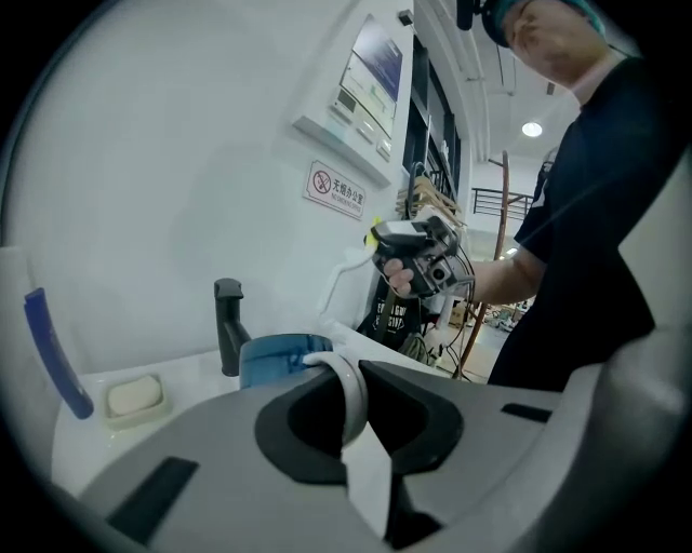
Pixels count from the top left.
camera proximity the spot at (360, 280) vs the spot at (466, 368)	the spot at (360, 280)
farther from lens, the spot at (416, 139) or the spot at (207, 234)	the spot at (416, 139)
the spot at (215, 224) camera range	26 cm
